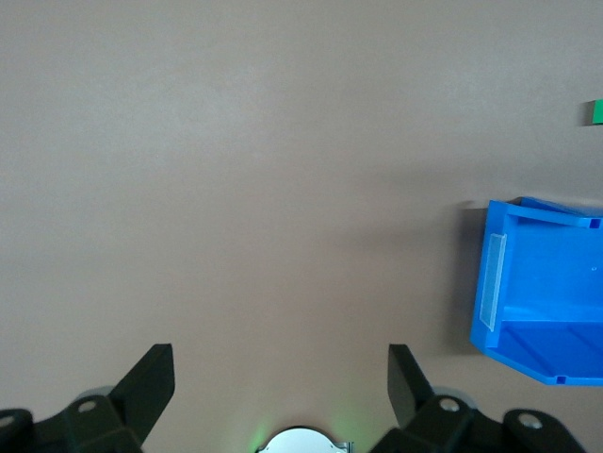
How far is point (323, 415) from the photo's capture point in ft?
2.299

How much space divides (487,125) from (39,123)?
2.333 ft

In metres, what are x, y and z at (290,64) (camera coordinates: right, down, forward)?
(-0.021, -0.250, 0.549)

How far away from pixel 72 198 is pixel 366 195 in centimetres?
49.2

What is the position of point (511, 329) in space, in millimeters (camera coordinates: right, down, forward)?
(361, 173, 632)

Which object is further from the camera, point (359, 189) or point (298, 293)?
point (298, 293)

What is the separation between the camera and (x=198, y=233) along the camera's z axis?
2.028ft

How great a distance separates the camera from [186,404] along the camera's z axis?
0.704 meters

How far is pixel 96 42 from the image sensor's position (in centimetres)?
55.0

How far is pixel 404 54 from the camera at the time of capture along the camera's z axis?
21.29 inches

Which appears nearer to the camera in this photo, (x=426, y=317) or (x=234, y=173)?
(x=234, y=173)

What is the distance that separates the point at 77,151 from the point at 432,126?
0.571 metres

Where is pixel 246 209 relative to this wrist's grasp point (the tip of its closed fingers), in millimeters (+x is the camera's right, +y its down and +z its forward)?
(-86, -96, 442)

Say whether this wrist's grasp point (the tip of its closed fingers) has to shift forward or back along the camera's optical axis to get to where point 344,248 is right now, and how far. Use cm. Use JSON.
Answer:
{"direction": "forward", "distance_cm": 45.3}

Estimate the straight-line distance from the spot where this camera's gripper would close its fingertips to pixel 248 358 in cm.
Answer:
54.7

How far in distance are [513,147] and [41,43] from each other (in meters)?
0.744

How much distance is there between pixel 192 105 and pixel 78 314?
0.434 metres

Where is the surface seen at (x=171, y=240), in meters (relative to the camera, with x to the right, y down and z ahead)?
(-0.228, 0.017, 0.623)

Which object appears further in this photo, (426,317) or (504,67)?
(426,317)

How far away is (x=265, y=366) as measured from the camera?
678mm

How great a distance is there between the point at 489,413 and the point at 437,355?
166mm

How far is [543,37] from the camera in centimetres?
53.0

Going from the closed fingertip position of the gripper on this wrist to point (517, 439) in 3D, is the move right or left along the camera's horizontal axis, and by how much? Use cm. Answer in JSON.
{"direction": "right", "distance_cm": 6.3}

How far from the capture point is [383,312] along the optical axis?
25.36 inches

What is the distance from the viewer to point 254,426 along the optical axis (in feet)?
2.336
